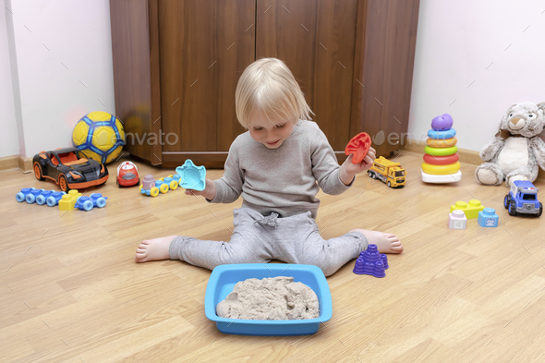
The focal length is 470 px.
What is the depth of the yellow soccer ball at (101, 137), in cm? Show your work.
Endpoints: (102, 111), (102, 163)
True size: about 21.1 cm
Size in pixels = 163 - 111 = 52 px
Distance from the camera = focal length * true size / size in pixels = 470 * 21.1 / 52 = 190.7 cm
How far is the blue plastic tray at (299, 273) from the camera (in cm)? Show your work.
Endpoints: (204, 299), (332, 299)
True size: about 23.9 cm
Size in pixels = 332 - 204 = 128 px
Distance from the camera = focal length * true size / size in pixels = 470 * 23.9 / 128 = 87.8 cm
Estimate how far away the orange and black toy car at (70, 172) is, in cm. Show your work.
Endpoints: (35, 177), (106, 166)
True size: about 25.5 cm
Size in pixels = sqrt((106 - 35)^2 + (177 - 166)^2) = 72 px
Distance from the camera = focal length * true size / size in pixels = 470 * 25.5 / 72 = 166.5 cm
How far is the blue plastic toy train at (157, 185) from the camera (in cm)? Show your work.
Endpoints: (139, 186), (178, 185)
True size: about 13.5 cm
Size in pixels = sqrt((178 - 139)^2 + (186 - 185)^2) = 39 px
Distance from the camera = focal length * true size / size in pixels = 470 * 13.5 / 39 = 162.7 cm
